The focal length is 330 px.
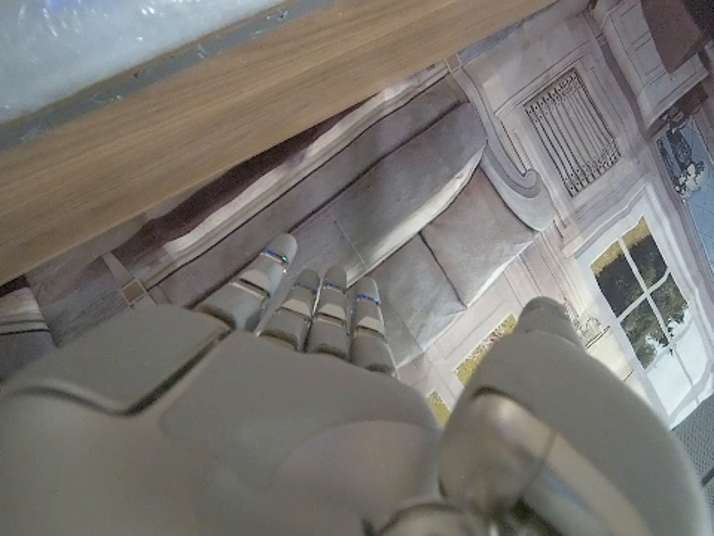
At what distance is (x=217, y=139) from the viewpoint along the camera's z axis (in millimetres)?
379

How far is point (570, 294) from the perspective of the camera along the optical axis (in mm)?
592

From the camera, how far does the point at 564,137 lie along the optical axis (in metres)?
0.587

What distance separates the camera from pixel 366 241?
1.726ft

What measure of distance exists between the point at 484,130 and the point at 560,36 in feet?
0.758

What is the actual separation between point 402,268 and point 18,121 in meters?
0.416

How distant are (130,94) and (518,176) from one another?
0.555 metres

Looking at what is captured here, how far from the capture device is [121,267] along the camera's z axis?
1.538ft

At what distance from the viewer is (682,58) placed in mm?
616

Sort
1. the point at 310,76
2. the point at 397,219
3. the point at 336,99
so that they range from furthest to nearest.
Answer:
1. the point at 397,219
2. the point at 336,99
3. the point at 310,76

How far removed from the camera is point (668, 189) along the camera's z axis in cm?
61.6

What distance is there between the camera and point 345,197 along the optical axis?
1.721 feet

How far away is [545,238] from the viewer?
0.582 metres

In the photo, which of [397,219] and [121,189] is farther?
[397,219]

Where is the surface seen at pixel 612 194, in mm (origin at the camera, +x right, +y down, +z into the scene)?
(497, -132, 600)

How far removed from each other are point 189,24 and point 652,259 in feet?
2.703

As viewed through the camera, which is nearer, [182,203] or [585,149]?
[182,203]

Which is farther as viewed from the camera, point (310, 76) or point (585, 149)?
point (585, 149)

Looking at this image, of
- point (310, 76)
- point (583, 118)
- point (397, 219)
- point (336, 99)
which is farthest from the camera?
point (583, 118)

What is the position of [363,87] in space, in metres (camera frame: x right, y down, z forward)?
(0.012, -0.228, 0.462)

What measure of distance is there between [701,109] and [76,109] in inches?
39.05

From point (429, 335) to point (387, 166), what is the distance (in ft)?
0.848

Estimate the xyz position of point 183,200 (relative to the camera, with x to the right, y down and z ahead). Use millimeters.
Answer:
(-234, -85, 483)
